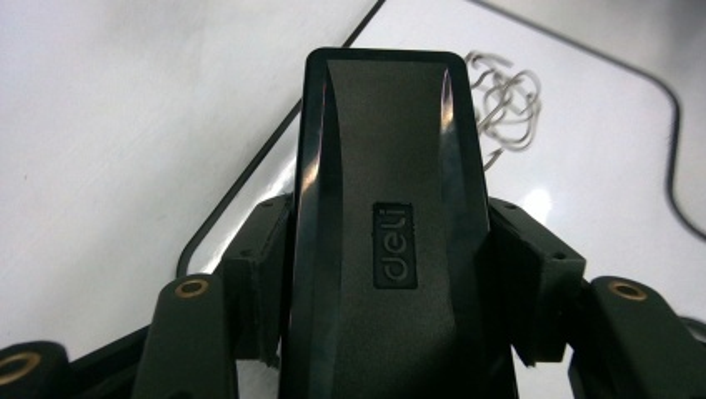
Q: Say the depth of the black eraser at (392, 216). Report lengths in millimeters.
A: Looks like 78 mm.
Q: What is the distance between the point at (360, 92) and the black eraser at (392, 216), measured point to point (millimeters)?
A: About 33 mm apart.
Q: Distance, the point at (478, 72) to the point at (580, 19) (millimeters)?
A: The distance is about 88 mm.
Q: Determine the additional camera distance of the point at (580, 19) over the point at (32, 253). Report lengths in millimeters.
A: 83 mm farther.
Q: How much more distant from the viewpoint is the point at (478, 72) than the point at (208, 295) (millimeters)?
A: The gap is 113 mm.
